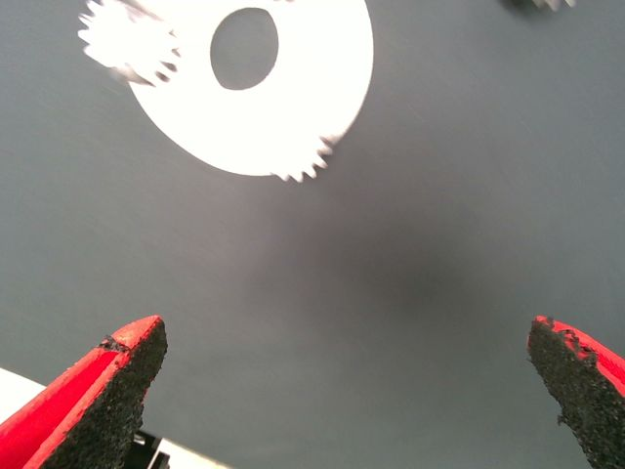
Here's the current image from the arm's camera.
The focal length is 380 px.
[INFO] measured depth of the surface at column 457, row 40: 21 centimetres.
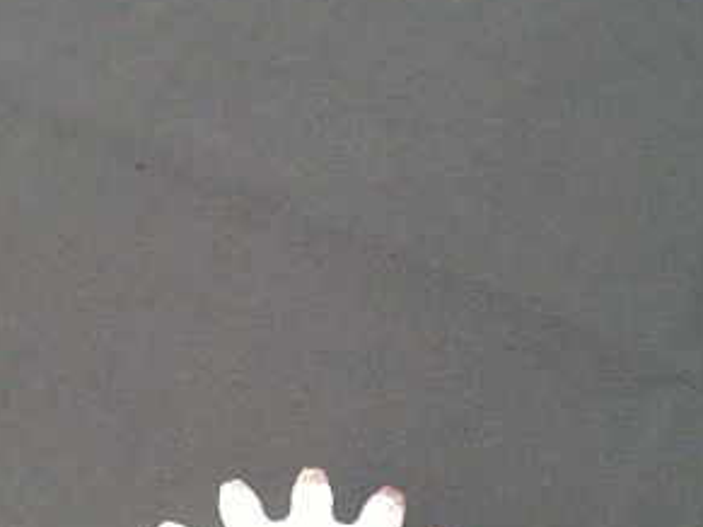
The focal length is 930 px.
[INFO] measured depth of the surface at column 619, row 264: 18 centimetres.
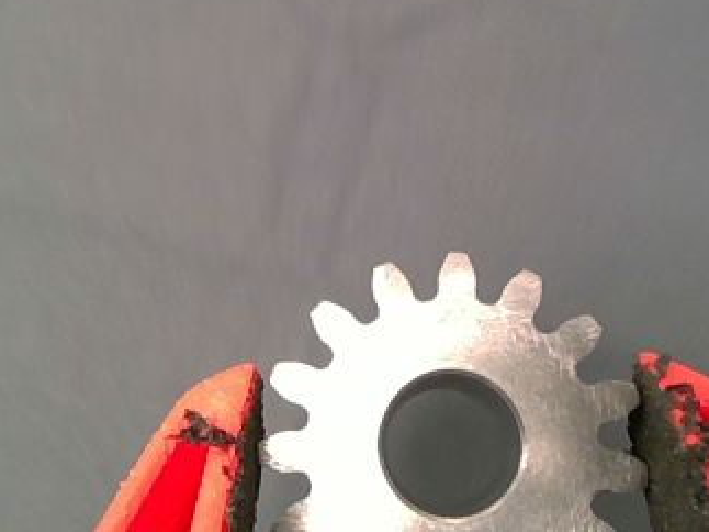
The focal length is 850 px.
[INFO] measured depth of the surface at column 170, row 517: 8 centimetres.
